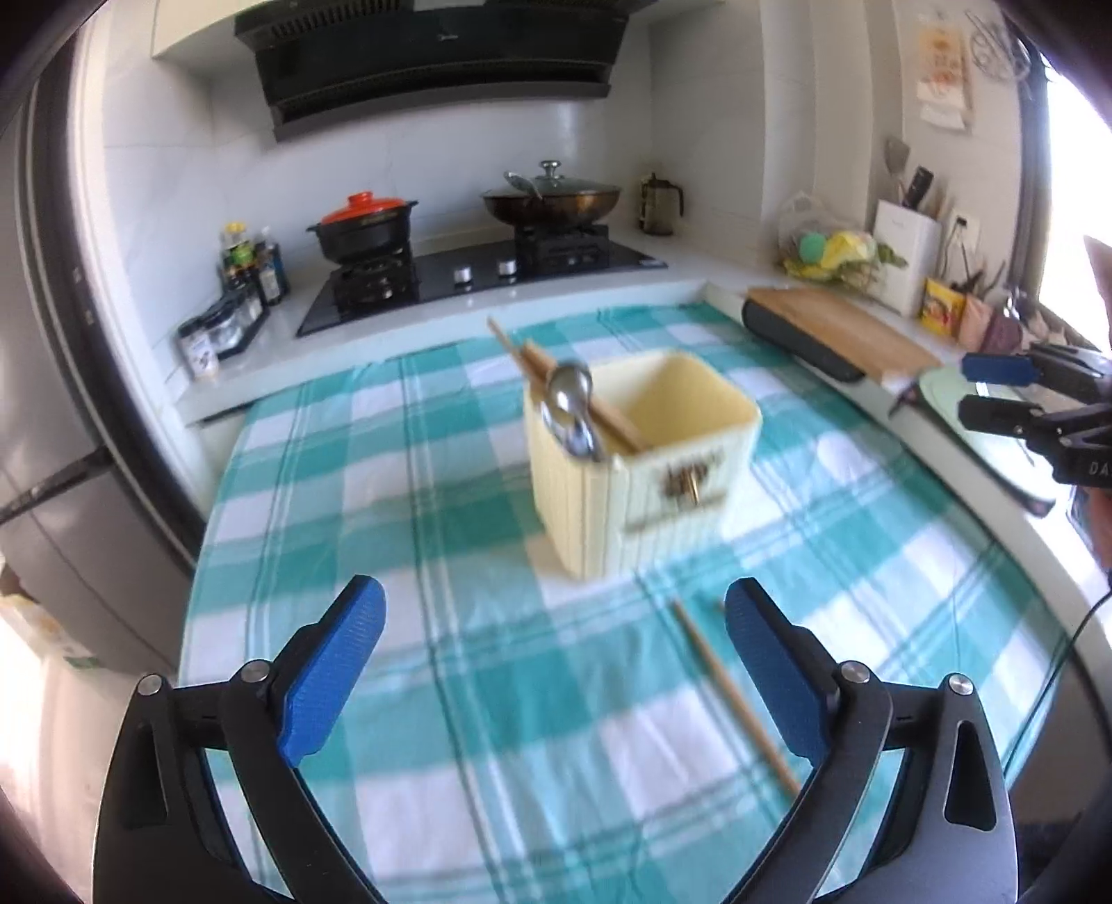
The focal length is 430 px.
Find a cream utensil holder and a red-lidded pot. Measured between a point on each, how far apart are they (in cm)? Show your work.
Cream utensil holder: at (616, 516), depth ≈ 28.8 cm
Red-lidded pot: at (372, 227), depth ≈ 70.8 cm
Difference in the image plane ≈ 63.8 cm
Depth difference = 70.8 − 28.8 = 42.0 cm
Straight-line distance = √(difference in the image plane² + depth difference²) = √(63.8² + 42.0²) = 76.4 cm
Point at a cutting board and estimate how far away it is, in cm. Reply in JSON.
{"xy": [824, 315], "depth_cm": 58.1}
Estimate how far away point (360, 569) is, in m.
0.354
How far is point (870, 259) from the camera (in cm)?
66.0
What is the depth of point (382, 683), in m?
0.272
